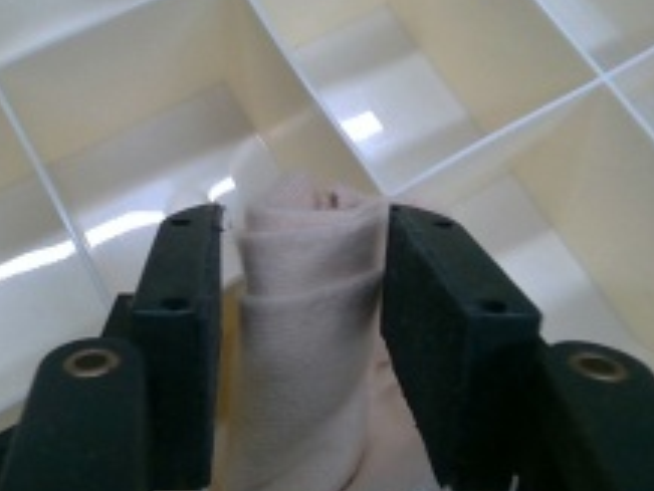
distance from camera to the spot at (140, 263): 16.5 centimetres
closer: the spot at (149, 194) or the beige cloth roll: the beige cloth roll
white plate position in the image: not in the image
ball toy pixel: not in view
spatial distance the spot at (149, 140) to the spot at (583, 88): 10.7 centimetres
